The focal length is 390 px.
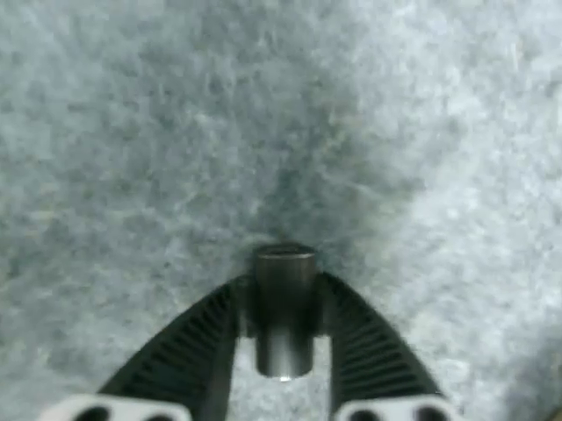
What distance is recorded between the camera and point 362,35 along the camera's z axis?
114 mm

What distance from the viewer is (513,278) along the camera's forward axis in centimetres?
12.7

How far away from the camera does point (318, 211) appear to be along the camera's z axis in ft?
0.378

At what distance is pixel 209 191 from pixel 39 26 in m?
0.060

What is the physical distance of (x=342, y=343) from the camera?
0.093 meters

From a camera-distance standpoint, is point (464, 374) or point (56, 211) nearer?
point (56, 211)

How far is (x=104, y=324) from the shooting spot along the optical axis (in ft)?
0.358

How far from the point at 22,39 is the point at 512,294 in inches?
6.26

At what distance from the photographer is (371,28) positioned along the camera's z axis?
0.374 ft

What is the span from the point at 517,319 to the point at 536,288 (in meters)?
0.012

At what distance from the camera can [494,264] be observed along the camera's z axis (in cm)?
12.6

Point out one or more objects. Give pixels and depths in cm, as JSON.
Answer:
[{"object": "sleeve", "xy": [284, 306], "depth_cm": 10.5}]

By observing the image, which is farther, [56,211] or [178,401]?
[56,211]

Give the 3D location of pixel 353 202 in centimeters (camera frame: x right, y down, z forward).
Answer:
(1.8, -0.3, 11.7)

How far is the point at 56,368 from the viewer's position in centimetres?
10.8

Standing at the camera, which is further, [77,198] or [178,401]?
[77,198]

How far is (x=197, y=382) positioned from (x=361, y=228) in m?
0.062

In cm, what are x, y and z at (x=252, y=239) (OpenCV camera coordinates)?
(-1.1, 0.8, 11.3)
